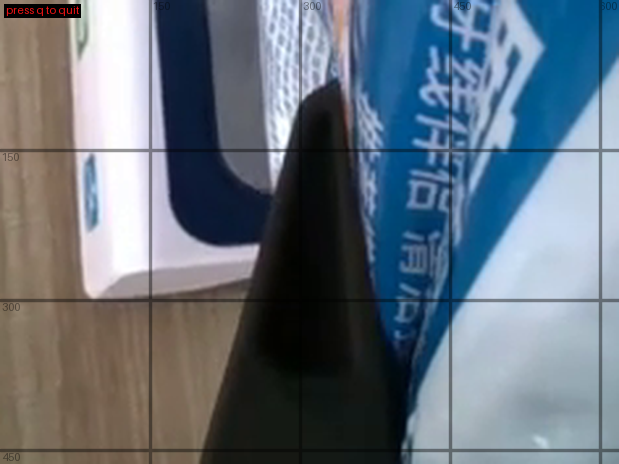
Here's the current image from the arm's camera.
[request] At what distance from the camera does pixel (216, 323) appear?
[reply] 220 mm
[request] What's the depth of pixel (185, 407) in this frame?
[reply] 214 mm
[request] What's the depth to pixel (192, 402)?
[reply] 215 mm
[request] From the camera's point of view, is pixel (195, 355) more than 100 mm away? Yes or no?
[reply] yes
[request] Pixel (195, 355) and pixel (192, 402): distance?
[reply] 11 mm
